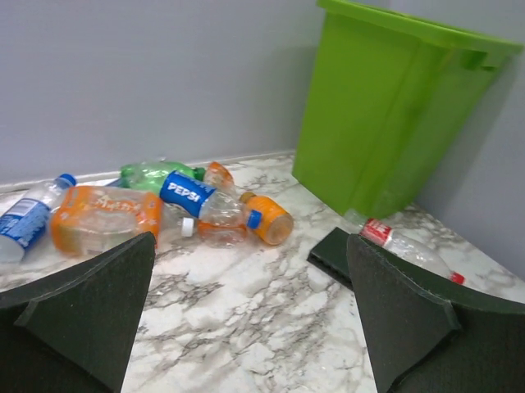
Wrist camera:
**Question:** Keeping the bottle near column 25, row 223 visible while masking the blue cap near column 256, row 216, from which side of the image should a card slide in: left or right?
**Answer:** right

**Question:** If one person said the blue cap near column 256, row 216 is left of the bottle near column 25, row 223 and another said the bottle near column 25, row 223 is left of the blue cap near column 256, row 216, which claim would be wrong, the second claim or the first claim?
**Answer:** the first claim

